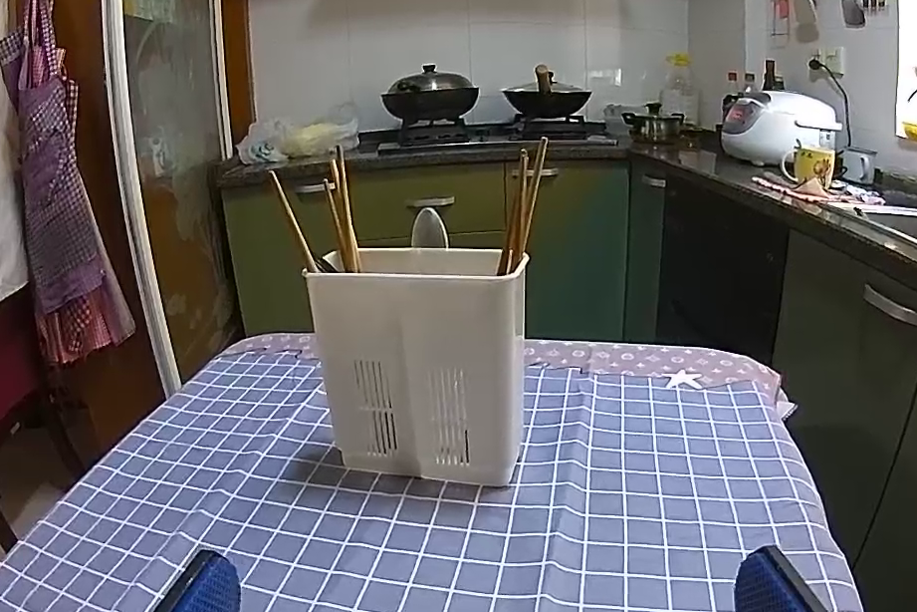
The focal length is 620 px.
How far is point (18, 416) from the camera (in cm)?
124.4
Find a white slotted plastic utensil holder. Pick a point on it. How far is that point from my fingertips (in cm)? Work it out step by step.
Where the fingertips would meet: at (485, 560), depth ≈ 12.9 cm
White slotted plastic utensil holder: at (421, 338), depth ≈ 38.7 cm
Forward = object depth − fingertip depth = 38.7 − 12.9 = 25.8 cm
Right of the fingertips ≈ -3.9 cm
Down from the fingertips ≈ -7.0 cm
Total distance = √(forward² + right² + down²) = √(25.8² + (-3.9)² + (-7.0)²) = 27.0 cm
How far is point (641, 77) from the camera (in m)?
2.142
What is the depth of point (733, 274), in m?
1.259
